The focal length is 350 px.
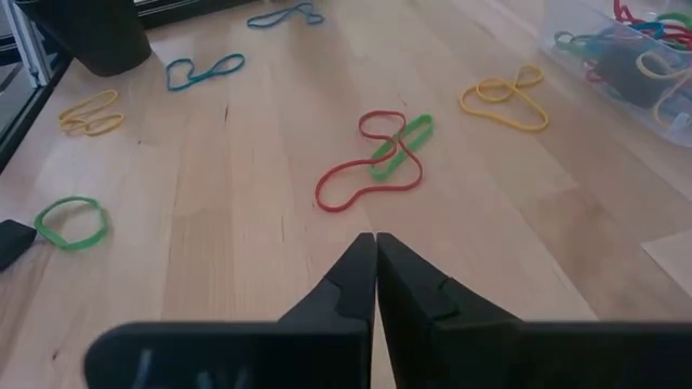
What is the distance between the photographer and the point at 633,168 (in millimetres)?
236

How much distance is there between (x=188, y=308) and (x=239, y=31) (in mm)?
408

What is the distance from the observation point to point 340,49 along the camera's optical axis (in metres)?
0.408

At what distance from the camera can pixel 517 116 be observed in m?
0.288

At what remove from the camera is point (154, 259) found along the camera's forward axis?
0.810ft

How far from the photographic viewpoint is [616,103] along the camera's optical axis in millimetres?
276

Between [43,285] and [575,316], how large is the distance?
340mm

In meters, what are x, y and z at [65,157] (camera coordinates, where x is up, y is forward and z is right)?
(0.038, 0.350, -0.281)

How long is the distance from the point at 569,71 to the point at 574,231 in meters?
0.181

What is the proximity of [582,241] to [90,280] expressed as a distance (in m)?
0.323

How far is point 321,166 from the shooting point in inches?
11.16

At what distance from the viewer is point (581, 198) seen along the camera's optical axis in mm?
227

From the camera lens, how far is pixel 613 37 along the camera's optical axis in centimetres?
26.2

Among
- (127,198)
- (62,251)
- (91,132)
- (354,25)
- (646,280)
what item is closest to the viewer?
(646,280)

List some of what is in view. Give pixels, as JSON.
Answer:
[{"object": "yellow band", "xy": [505, 99]}]

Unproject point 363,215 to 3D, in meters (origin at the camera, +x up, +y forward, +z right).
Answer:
(-0.014, 0.245, 0.013)

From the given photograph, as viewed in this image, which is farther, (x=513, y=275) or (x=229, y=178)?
(x=229, y=178)

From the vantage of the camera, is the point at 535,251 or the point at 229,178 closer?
the point at 535,251
